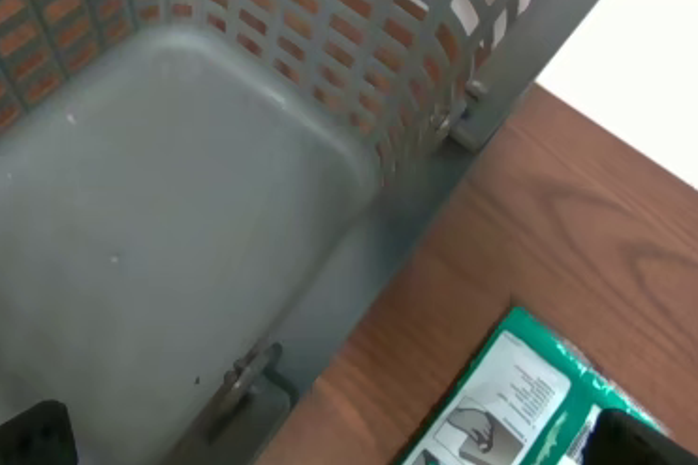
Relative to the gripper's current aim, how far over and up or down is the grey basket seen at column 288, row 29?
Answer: Left 0.033 m, up 0.005 m.
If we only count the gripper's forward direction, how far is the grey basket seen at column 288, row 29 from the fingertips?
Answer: About 0.387 m.
